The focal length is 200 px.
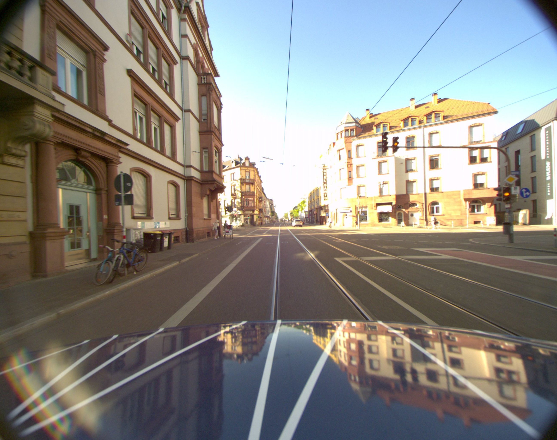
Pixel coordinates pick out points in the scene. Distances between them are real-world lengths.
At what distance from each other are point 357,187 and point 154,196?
31539 millimetres

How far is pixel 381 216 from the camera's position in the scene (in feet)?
109

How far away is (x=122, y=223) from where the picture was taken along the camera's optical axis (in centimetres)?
851

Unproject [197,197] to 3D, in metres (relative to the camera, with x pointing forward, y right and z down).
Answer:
(15.13, -6.34, -1.86)

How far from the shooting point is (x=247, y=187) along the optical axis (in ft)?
175

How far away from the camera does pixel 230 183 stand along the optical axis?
54918 mm

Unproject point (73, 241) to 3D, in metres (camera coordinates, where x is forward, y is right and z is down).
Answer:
(6.83, -7.18, 0.66)

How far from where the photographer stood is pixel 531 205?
1135 inches

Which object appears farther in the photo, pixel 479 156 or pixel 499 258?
pixel 479 156

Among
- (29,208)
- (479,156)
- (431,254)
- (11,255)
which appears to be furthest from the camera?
(479,156)

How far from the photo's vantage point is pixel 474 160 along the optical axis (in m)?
27.5

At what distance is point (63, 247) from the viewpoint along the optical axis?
612cm

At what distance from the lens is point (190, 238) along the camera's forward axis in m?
14.1

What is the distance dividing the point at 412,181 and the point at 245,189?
3754 centimetres

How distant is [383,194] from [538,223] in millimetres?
20382

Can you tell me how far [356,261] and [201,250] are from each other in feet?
26.9

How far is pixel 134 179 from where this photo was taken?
957 cm

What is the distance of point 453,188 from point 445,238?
64.7 ft

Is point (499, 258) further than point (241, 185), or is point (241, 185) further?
point (241, 185)

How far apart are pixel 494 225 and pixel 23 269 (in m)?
42.4

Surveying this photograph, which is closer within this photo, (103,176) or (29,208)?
(29,208)

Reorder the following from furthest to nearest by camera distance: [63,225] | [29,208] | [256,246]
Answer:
[256,246], [63,225], [29,208]

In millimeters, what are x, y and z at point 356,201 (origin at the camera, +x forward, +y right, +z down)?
(34323, 13506, -3647)
